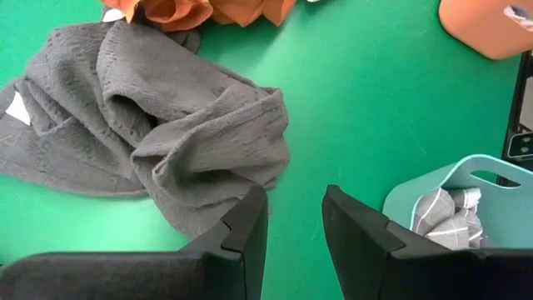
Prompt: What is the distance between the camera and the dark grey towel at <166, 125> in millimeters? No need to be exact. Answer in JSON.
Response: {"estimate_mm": 247}

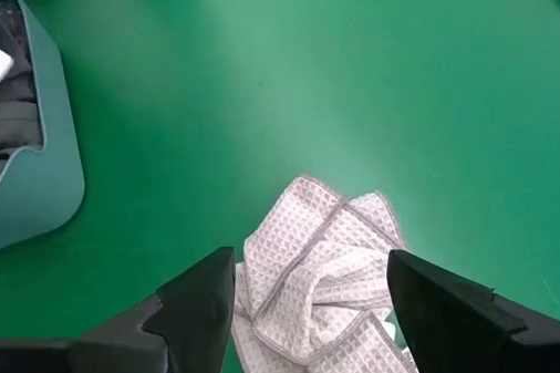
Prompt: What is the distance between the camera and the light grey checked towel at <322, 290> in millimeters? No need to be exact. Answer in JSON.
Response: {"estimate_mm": 291}

